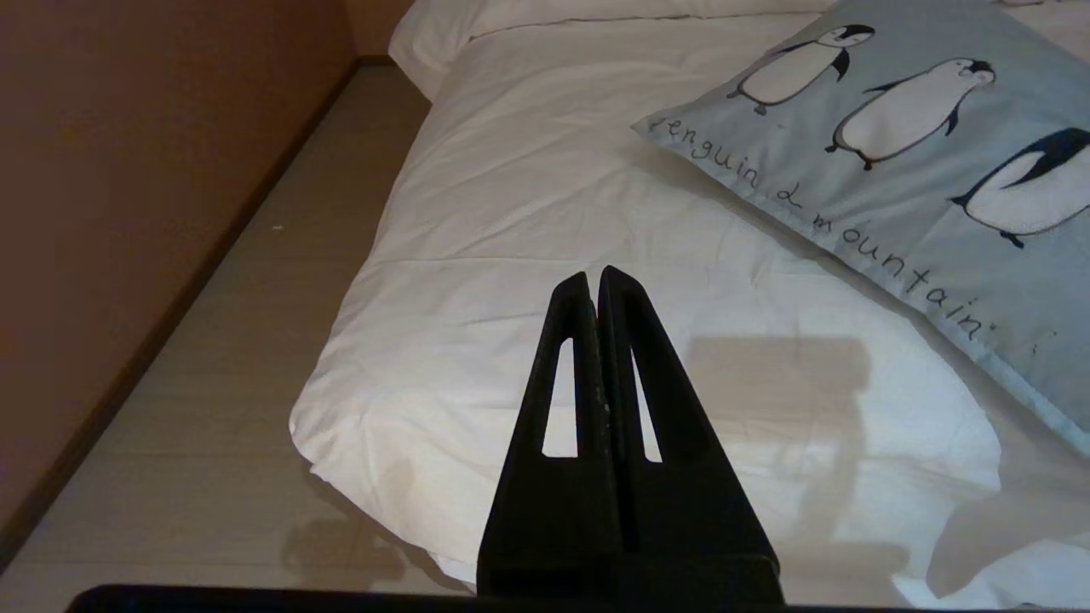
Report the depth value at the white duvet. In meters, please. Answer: 0.412
